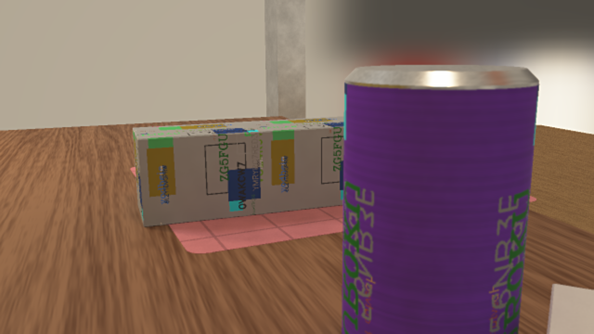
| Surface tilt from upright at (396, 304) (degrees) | 0 |
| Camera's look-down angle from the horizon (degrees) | 12 |
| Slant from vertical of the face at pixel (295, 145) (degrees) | 0 |
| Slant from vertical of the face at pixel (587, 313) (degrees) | 90 |
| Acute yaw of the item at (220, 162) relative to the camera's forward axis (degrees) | 71 |
